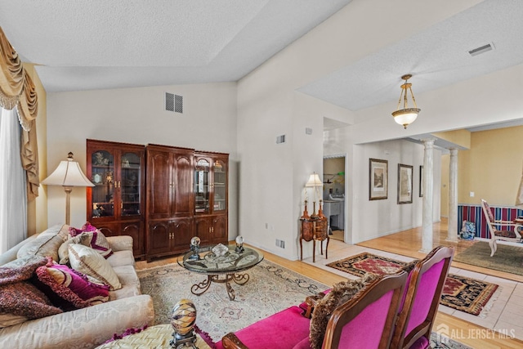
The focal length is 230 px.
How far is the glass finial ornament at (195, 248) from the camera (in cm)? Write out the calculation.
Endpoints: (195, 236), (194, 260)
Actual size ≈ 29.8 cm
Apparent size = √((195 − 194)² + (260 − 236)²) = 24 px
Depth = focal length × actual size ÷ apparent size = 230 × 29.8 ÷ 24 = 285.6 cm
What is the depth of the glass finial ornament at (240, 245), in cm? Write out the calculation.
Endpoints: (239, 235), (239, 253)
Actual size ≈ 25.0 cm
Apparent size = 253 − 235 = 18 px
Depth = focal length × actual size ÷ apparent size = 230 × 25.0 ÷ 18 = 319.4 cm
